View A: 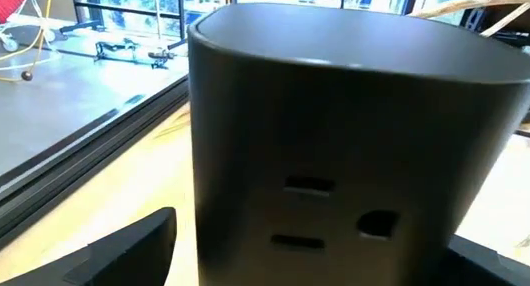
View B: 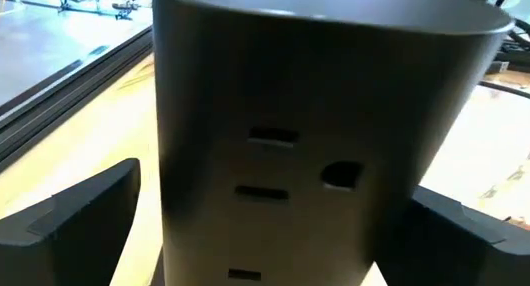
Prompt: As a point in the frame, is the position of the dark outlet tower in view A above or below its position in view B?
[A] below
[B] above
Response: A

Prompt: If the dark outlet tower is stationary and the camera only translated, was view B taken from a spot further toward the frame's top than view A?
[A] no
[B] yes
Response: A

